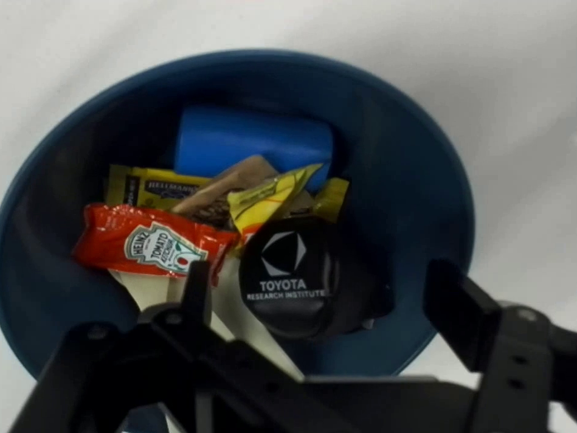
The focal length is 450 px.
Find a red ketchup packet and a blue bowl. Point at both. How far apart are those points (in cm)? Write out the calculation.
Red ketchup packet: pixel (139, 241), depth ≈ 17.8 cm
Blue bowl: pixel (407, 216), depth ≈ 18.3 cm
Gap across the image ≈ 10.9 cm
Depth gap = 18.3 − 17.8 = 0.5 cm
Distance = √(gap across the image² + depth gap²) = √(10.9² + 0.5²) = 10.9 cm
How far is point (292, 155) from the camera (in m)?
0.173
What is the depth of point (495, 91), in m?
0.205
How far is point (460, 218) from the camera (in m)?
0.158
